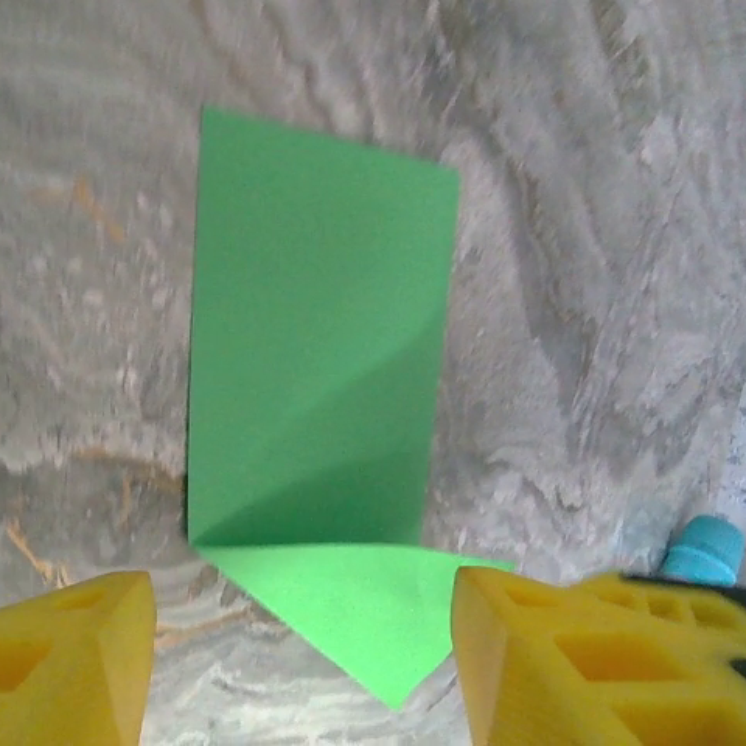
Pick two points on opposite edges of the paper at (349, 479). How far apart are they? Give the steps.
Real size ~ 16.4 cm
Edges: (345, 672), (357, 145)
Size in the image = sqrt((357 - 345)**2 + (672 - 145)**2) = 527 px
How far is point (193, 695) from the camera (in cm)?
16.1
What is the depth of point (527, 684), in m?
0.065
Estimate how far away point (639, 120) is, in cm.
29.7
